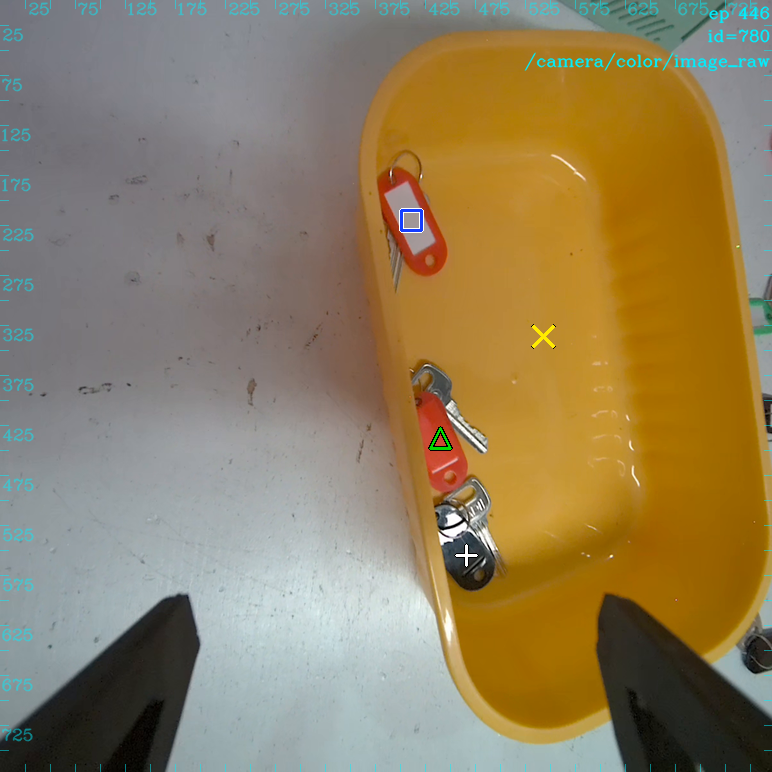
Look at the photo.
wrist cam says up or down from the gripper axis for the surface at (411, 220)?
up
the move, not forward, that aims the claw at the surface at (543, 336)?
right by 8.1 cm; up by 0.3 cm
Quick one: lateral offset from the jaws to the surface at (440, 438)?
right by 2.3 cm
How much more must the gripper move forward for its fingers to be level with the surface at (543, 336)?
15.4 cm
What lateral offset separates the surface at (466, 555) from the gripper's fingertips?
right by 3.7 cm
